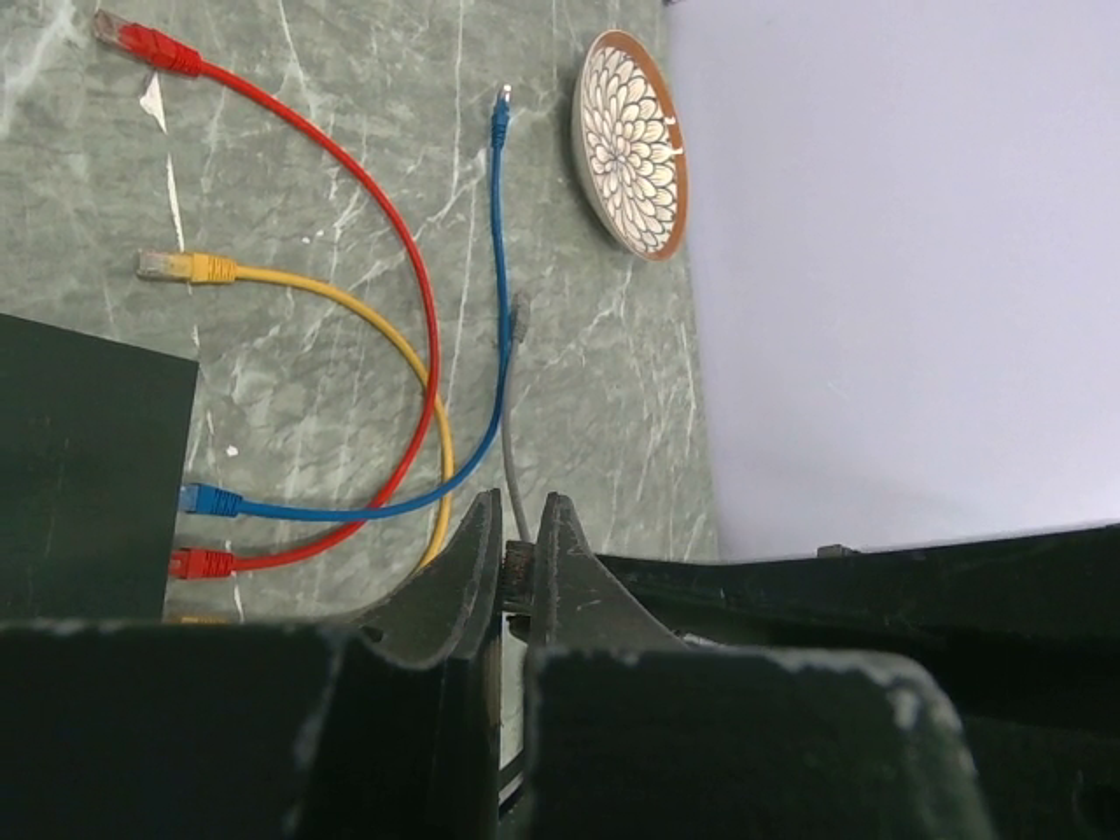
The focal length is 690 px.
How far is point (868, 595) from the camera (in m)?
0.136
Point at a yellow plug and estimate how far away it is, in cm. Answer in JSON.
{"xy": [188, 266], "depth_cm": 30.5}
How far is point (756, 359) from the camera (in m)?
0.818
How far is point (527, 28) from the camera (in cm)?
55.1
